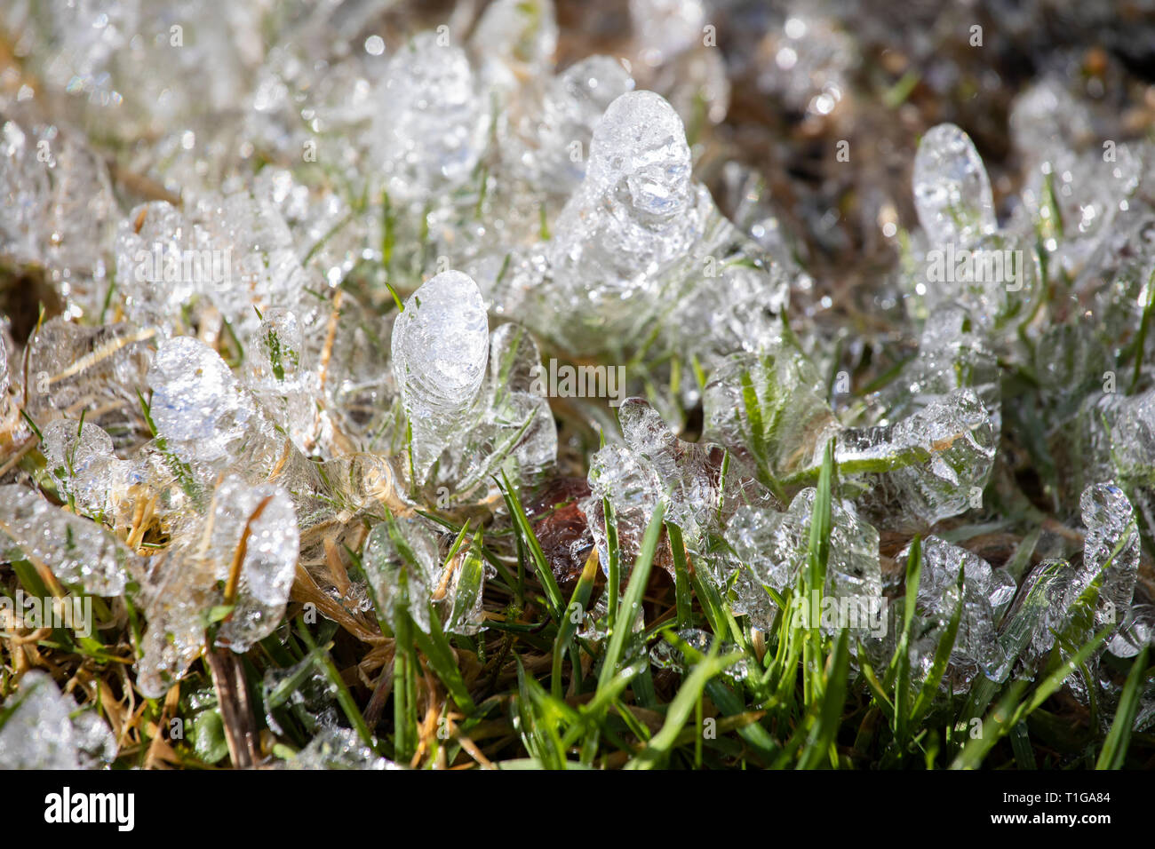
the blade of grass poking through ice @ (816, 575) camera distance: 7 inches
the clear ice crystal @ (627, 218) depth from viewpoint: 8 inches
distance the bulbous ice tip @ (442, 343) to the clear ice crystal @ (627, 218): 2 inches
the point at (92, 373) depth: 8 inches
